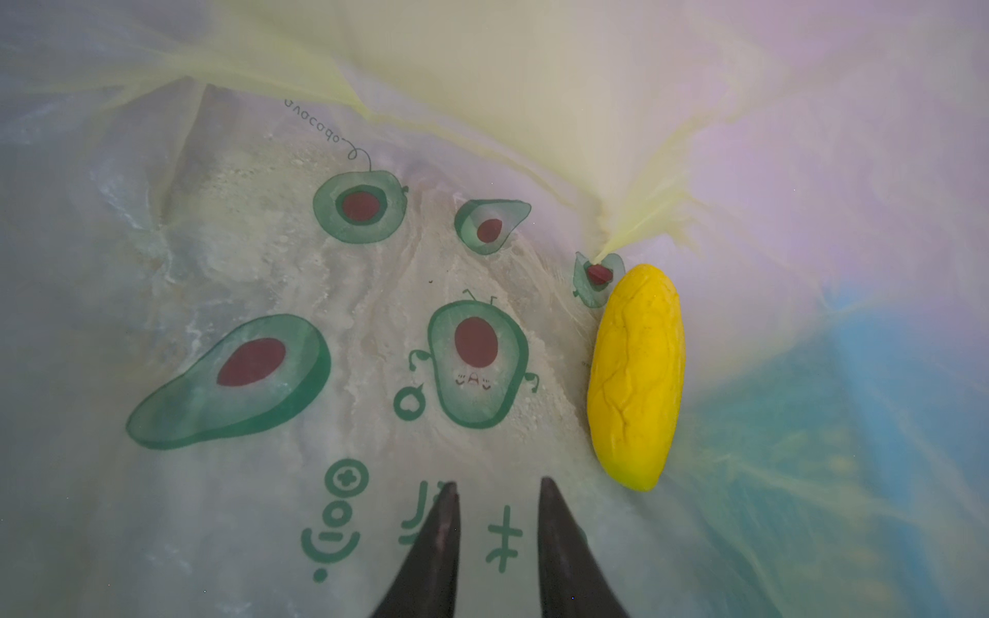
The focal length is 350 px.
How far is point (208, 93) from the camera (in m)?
0.178
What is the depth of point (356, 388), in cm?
15.9
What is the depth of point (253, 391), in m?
0.141
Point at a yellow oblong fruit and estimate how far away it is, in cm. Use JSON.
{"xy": [636, 375], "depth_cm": 18.5}
